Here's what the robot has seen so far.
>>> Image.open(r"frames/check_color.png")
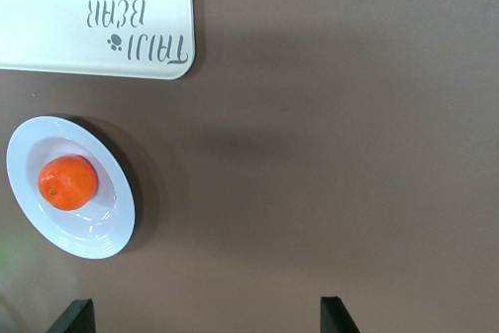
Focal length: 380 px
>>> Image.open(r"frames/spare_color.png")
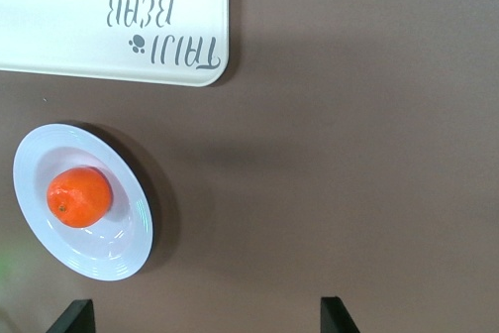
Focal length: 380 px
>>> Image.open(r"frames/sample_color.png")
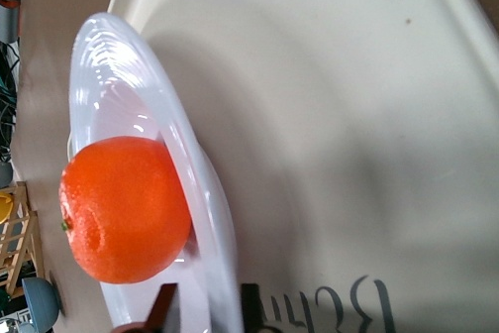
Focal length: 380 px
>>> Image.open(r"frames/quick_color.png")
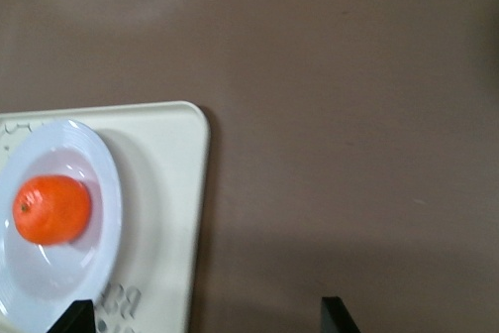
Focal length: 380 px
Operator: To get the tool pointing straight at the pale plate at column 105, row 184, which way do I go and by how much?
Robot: 118 mm to the left and 12 mm up
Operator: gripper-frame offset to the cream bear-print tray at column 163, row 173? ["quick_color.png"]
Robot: 55 mm to the left, 26 mm up and 212 mm forward
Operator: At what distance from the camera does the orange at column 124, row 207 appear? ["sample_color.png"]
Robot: 164 mm
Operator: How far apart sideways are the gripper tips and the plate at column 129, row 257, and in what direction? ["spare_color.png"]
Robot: 120 mm to the left
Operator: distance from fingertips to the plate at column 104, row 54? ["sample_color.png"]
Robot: 126 mm
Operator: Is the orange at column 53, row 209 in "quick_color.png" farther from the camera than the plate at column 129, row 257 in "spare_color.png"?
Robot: Nope
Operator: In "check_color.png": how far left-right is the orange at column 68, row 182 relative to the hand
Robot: 200 mm to the left
